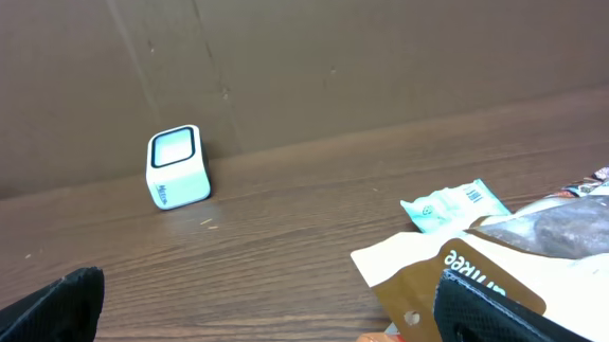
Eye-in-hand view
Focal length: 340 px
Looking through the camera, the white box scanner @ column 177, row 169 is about 0.522m away.
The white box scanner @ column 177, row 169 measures 0.094m across.
